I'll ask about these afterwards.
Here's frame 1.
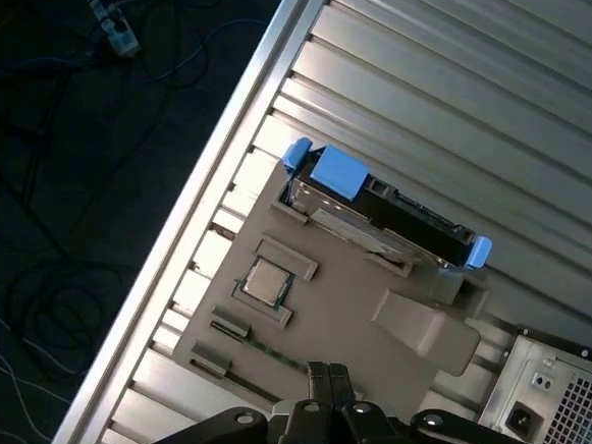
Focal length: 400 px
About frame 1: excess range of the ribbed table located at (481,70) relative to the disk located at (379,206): 6.5 inches
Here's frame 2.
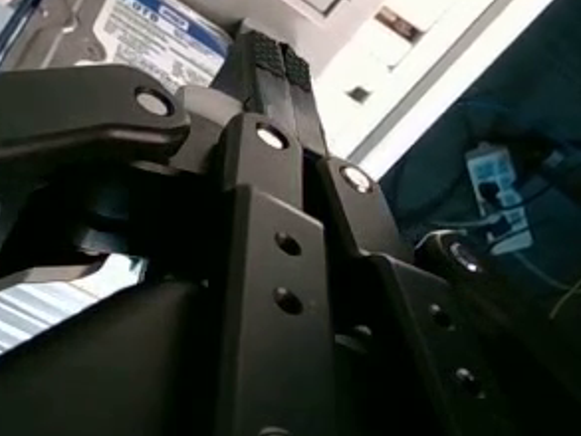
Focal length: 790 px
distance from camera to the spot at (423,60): 15.1 inches
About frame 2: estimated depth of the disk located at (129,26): 11.8 inches
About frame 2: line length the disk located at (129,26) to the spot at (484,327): 8.9 inches
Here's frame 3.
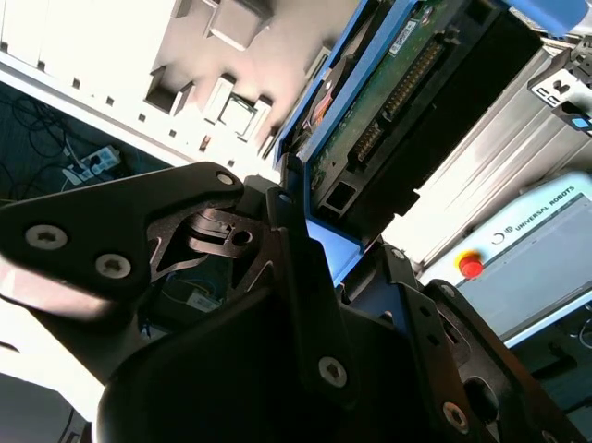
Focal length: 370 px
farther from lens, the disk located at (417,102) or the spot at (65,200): the disk located at (417,102)
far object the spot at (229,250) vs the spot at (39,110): the spot at (39,110)
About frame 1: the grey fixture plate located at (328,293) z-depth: 14.1 inches
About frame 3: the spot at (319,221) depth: 5.1 inches
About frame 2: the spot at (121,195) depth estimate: 4.3 inches
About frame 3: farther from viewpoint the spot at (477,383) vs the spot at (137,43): the spot at (137,43)
